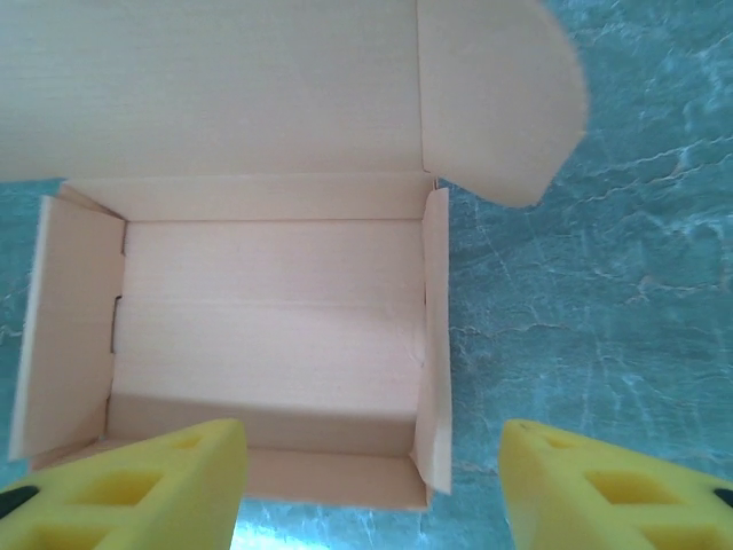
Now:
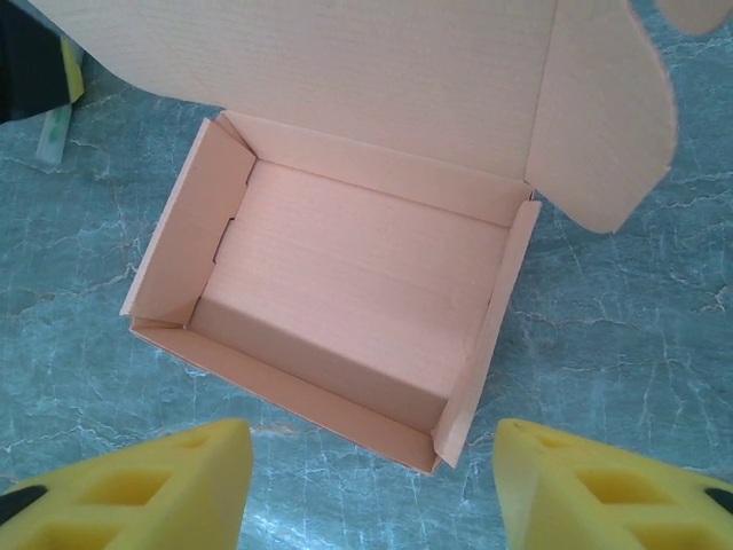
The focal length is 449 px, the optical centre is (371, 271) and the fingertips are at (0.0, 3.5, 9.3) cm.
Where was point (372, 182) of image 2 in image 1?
[265, 213]
